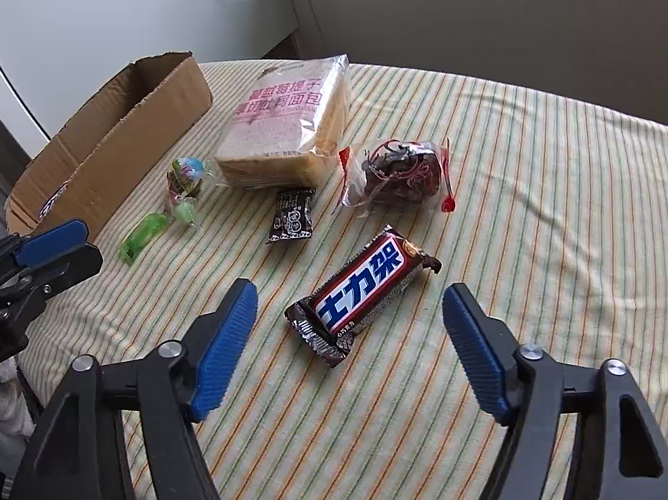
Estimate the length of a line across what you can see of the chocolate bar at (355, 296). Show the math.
True size: about 7.2 cm
Edge pixels: (306, 342), (413, 243)
Size in the image = sqrt((413 - 306)^2 + (342 - 243)^2) = 146 px
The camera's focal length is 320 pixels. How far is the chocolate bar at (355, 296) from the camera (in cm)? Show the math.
Depth = focal length * true size / size in the image = 320 * 7.2 / 146 = 15.8 cm
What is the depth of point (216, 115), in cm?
30.3
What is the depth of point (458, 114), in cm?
23.8
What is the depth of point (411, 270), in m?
0.15
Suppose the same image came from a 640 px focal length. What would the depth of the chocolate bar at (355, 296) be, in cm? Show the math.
Depth = focal length * true size / size in the image = 640 * 7.2 / 146 = 31.6 cm
